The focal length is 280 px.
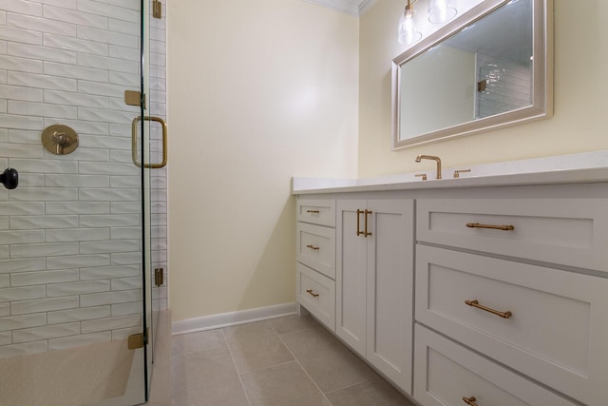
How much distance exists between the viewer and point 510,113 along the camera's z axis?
4.07 feet

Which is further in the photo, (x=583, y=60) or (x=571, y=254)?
(x=583, y=60)

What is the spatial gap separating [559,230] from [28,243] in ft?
6.63

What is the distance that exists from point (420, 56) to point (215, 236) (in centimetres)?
169

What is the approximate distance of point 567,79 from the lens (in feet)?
3.55

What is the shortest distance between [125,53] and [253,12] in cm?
91

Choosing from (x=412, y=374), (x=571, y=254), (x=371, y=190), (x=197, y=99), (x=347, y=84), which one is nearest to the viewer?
(x=571, y=254)

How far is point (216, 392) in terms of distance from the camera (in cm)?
120

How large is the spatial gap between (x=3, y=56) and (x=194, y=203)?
1.07 metres

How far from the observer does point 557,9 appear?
111 cm

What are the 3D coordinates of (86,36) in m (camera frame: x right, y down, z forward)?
(-1.07, -0.82, 1.41)

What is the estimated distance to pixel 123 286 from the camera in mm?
1460

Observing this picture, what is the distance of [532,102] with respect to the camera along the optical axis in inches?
45.9

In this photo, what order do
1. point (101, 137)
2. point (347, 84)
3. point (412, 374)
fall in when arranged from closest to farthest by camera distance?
point (412, 374) → point (101, 137) → point (347, 84)

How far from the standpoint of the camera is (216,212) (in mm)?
1825

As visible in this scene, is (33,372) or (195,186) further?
(195,186)

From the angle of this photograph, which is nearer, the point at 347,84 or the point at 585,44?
the point at 585,44

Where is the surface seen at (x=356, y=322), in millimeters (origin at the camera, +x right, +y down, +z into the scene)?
(242, 549, 1307)

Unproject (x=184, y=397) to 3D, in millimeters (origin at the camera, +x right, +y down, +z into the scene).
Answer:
(-487, 795, 1162)

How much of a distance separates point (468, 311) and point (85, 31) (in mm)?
2021

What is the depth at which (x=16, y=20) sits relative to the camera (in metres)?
1.32

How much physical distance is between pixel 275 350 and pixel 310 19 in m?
2.20

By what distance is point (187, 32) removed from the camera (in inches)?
68.3
